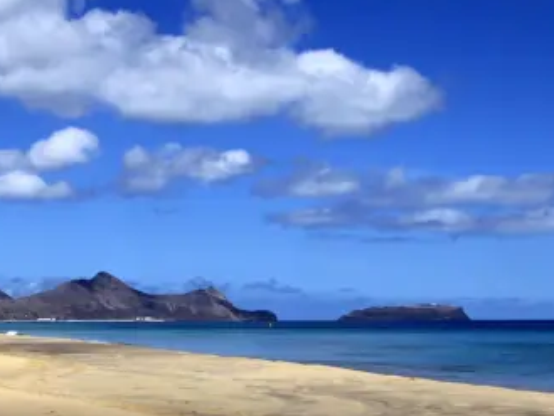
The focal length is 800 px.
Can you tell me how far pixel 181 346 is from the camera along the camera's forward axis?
2390 inches

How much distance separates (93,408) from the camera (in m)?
14.1

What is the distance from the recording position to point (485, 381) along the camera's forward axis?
27569 millimetres

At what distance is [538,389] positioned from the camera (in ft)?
80.5

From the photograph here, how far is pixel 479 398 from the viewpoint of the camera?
63.0 ft

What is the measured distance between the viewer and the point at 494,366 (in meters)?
37.7

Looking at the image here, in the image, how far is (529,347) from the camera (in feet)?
207

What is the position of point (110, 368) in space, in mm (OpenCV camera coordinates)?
(-5976, 5756, 27855)

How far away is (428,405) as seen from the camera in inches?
686

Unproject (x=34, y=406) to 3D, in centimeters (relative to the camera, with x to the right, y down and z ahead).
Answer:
(-433, 355, 1368)

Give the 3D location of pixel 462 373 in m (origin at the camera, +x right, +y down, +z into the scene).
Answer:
(7.39, 6.75, 32.61)

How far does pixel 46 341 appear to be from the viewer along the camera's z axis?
56123 millimetres
